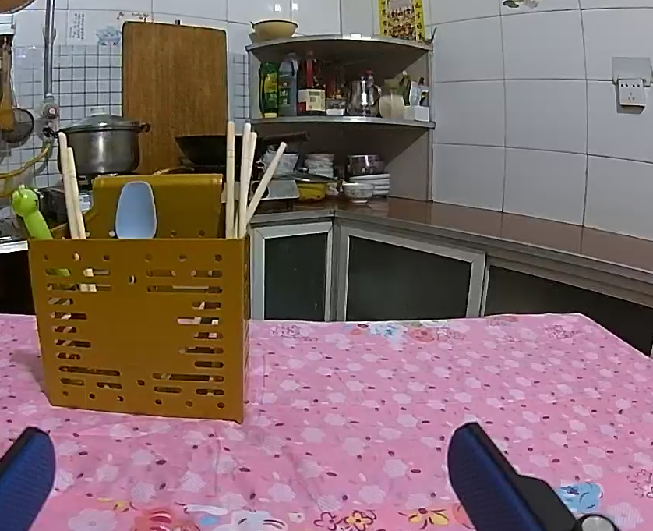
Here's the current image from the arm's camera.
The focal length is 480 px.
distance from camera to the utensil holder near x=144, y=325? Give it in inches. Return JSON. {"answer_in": 11.9}
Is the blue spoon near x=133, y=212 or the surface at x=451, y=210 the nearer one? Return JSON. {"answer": "blue spoon near x=133, y=212"}
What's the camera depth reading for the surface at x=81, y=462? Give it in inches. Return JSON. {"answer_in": 9.7}
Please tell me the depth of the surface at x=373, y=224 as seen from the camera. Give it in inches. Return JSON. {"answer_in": 54.6}
